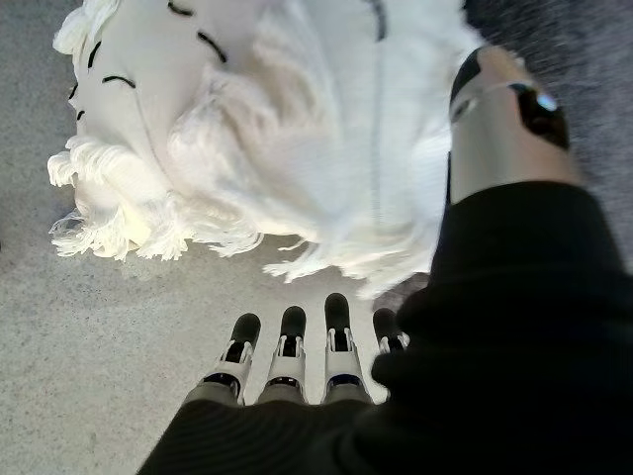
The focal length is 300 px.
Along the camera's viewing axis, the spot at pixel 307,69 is 5.5 in out.
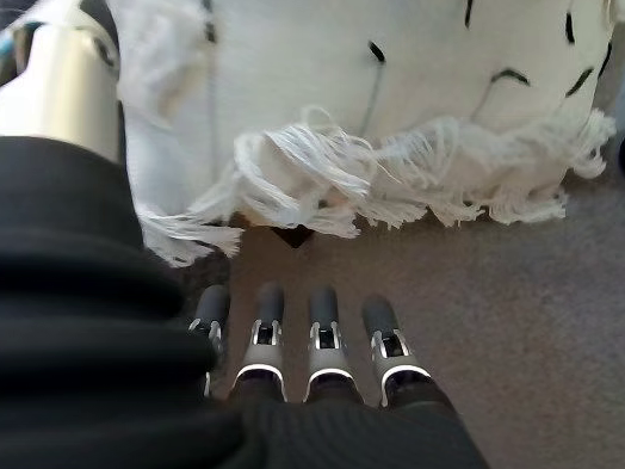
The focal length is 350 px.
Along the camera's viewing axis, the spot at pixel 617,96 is 11.0 in out.
